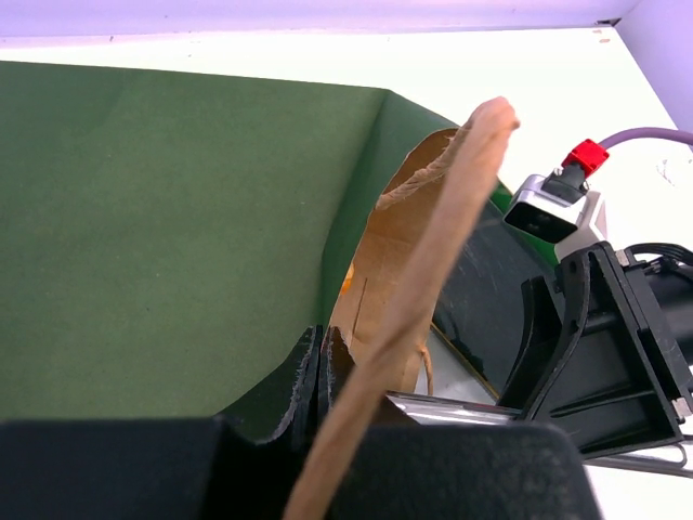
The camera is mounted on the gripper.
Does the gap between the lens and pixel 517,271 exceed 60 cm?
No.
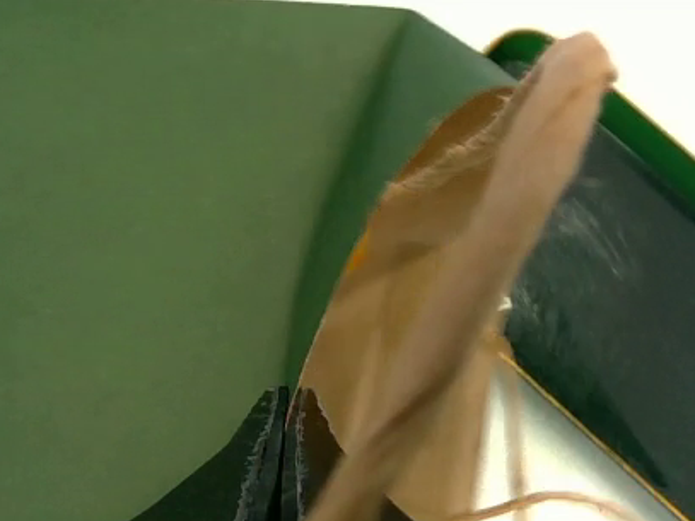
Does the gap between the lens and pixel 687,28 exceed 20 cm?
Yes.
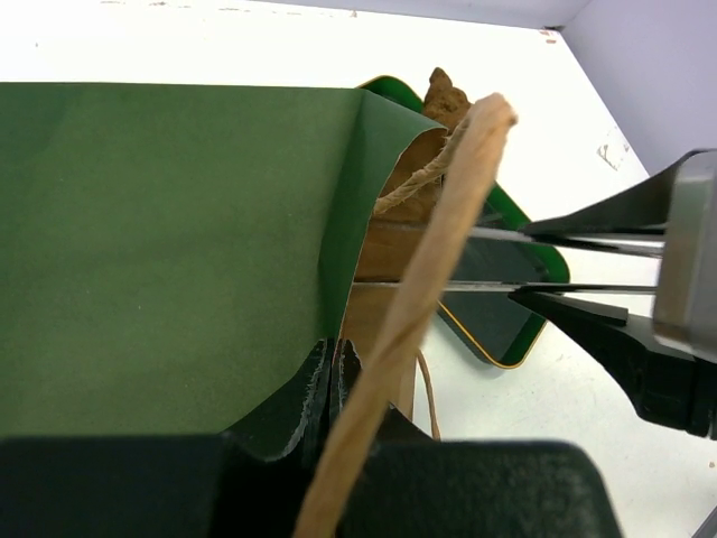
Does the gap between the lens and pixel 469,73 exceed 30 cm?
Yes.
